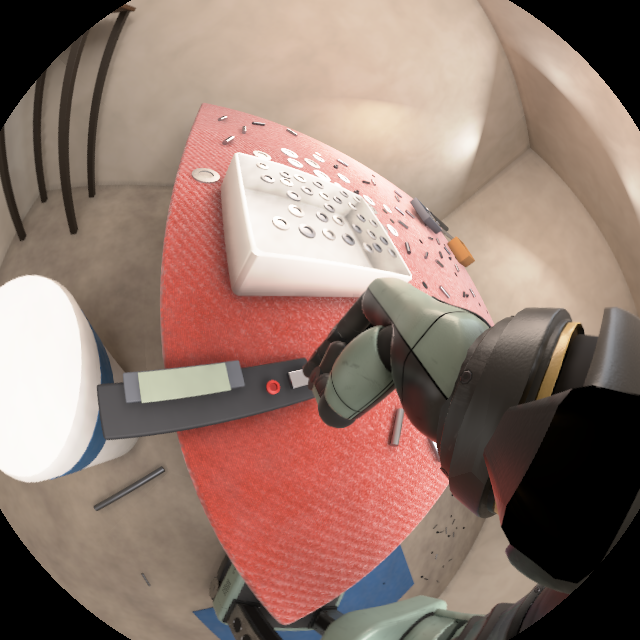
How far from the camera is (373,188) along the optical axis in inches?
40.62

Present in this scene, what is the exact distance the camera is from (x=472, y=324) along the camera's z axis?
61 millimetres

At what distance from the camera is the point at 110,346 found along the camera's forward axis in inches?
25.96

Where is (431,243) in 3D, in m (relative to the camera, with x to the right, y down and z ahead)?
(0.661, -0.454, 1.163)

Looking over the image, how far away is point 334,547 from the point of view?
0.188 meters

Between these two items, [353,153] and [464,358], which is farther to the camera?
[353,153]

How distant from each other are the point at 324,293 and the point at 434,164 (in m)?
2.406

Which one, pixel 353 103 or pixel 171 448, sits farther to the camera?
pixel 353 103

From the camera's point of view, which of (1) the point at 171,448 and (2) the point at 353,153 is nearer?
(1) the point at 171,448

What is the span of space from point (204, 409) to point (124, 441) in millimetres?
589

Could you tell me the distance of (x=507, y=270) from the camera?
211.0 centimetres

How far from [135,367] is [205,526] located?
72.5cm

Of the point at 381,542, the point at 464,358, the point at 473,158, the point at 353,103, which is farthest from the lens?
the point at 473,158

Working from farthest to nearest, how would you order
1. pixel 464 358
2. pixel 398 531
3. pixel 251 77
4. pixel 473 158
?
pixel 473 158, pixel 251 77, pixel 398 531, pixel 464 358

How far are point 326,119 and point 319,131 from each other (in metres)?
0.113

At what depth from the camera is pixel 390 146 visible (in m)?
1.478

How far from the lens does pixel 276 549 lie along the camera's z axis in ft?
0.519

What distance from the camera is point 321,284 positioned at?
0.346 meters

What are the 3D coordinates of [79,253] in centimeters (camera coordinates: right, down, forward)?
(-129.1, -35.7, 65.8)

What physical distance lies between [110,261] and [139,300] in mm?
320

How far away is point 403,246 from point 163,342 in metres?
0.831

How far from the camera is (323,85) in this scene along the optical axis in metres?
0.877

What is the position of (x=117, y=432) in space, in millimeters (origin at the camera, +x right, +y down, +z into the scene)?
(-189, 105, 129)
